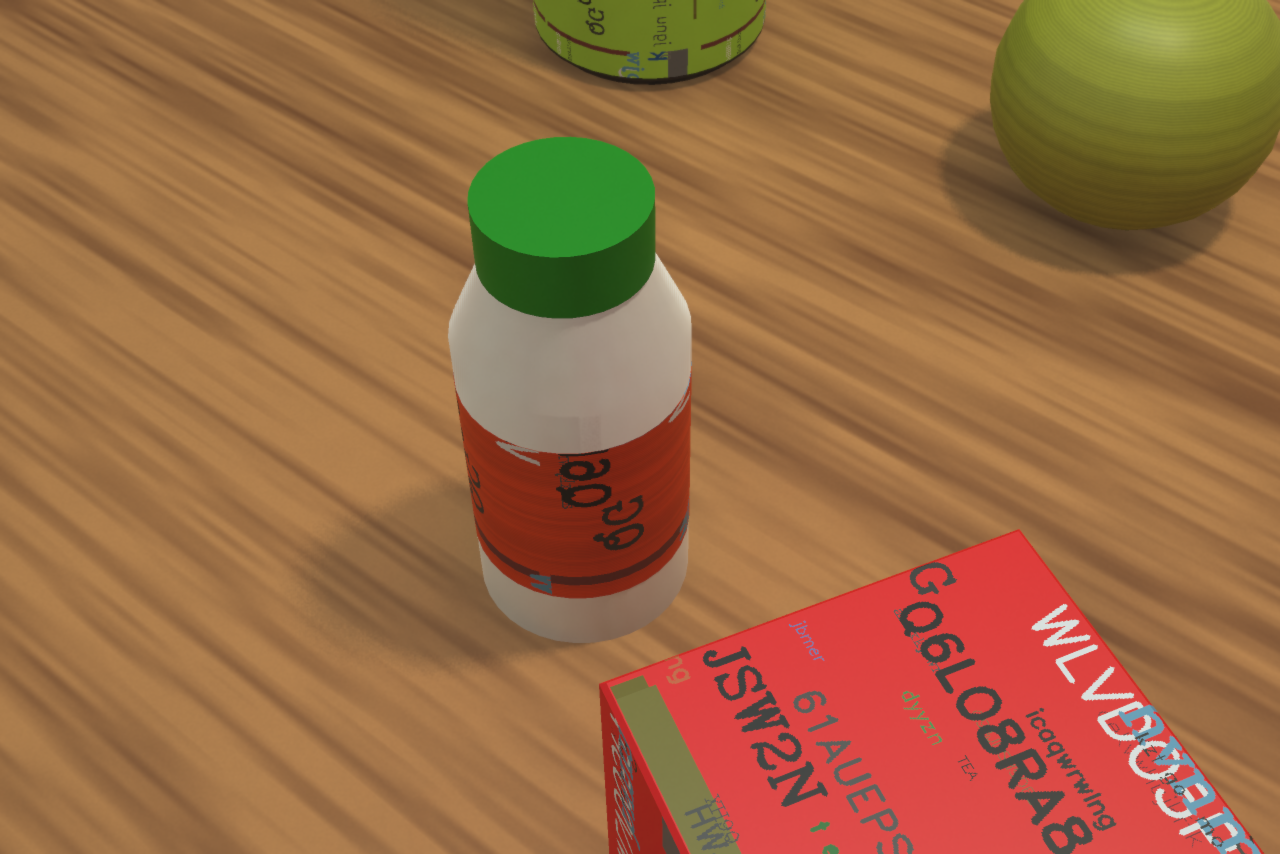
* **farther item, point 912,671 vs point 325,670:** point 325,670
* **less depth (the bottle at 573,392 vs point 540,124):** bottle at 573,392
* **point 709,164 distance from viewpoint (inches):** 15.9
